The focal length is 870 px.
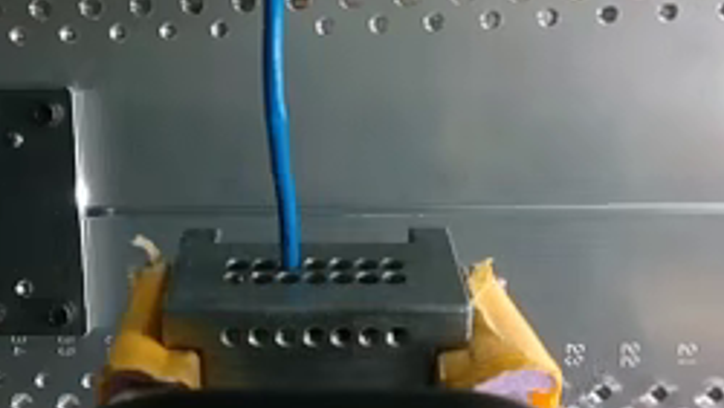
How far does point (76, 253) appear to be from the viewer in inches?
13.30

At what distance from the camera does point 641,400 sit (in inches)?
13.29

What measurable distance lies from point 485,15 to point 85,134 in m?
0.16

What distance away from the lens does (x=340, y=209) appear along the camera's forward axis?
0.33 meters

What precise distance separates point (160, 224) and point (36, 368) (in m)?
0.08

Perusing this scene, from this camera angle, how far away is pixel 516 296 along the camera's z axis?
1.095 ft

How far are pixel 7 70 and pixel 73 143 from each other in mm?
40

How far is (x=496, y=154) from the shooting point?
0.33m

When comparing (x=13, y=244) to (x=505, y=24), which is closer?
(x=505, y=24)

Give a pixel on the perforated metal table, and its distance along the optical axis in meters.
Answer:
[624,163], 0.322 meters

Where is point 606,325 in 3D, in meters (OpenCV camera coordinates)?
(0.090, 0.045, 0.333)

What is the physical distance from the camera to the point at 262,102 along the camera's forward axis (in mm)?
327

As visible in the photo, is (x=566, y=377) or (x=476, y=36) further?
(x=566, y=377)

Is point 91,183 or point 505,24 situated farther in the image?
point 91,183

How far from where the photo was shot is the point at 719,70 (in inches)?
12.38

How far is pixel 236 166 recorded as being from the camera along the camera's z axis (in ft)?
1.09

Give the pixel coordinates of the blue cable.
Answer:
[273,50]

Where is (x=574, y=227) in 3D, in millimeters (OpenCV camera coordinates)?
(78, 8, 328)

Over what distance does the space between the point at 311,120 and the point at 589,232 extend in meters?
0.11
